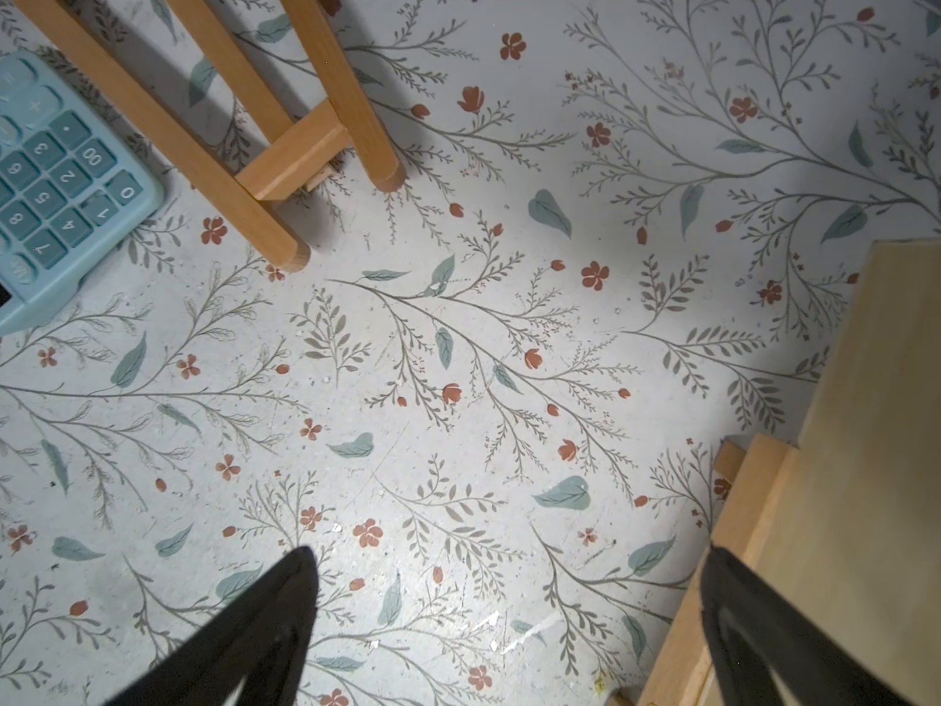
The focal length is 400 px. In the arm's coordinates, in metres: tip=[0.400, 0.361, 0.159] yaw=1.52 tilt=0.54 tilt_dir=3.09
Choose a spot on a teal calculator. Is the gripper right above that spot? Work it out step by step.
Teal calculator: pixel (62, 189)
Going straight down, the gripper lands at: (515, 457)
Offset right in the picture ≈ -0.262 m
Offset up in the picture ≈ 0.142 m
Picture right, in the arm's axes = (cos(yaw), sin(yaw)) = (cos(1.52), sin(1.52)) = (0.051, 0.999)
Picture up, in the arm's axes = (-sin(yaw), cos(yaw)) = (-0.999, 0.051)
Move = offset right · picture right + offset up · picture up = -0.262 · (0.051, 0.999) + 0.142 · (-0.999, 0.051) = (-0.155, -0.254) m
Goal = tip + move = (0.400, 0.361) + (-0.155, -0.254) = (0.245, 0.107) m
Distance to move = √((-0.155)² + (-0.254)²) = 0.298 m
Lined up (within 0.02 m)? 0.298 ≥ 0.02, so no
